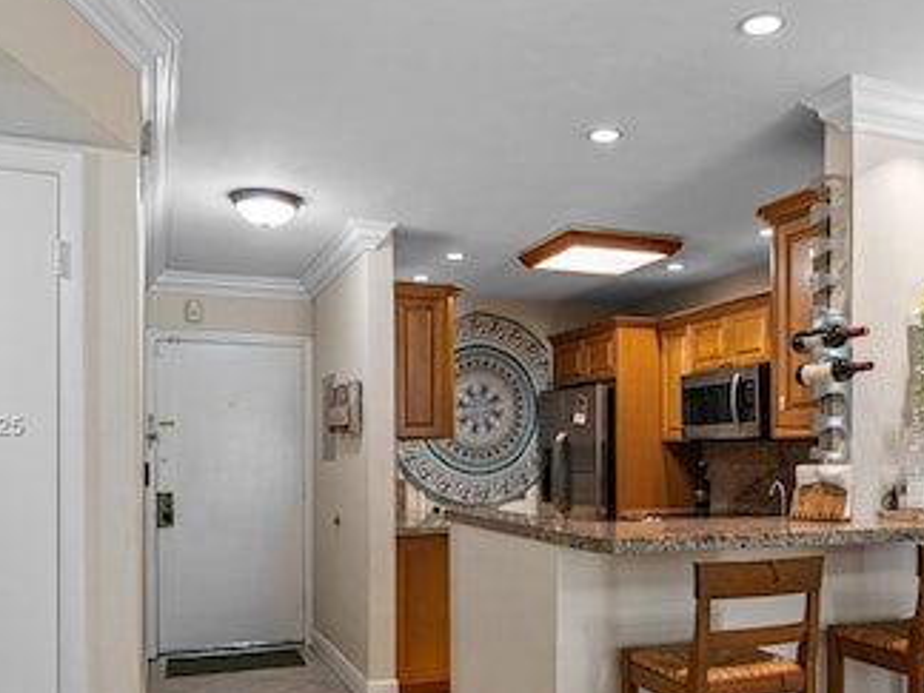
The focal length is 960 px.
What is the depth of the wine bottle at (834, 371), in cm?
303.5
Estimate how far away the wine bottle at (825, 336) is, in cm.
304.5
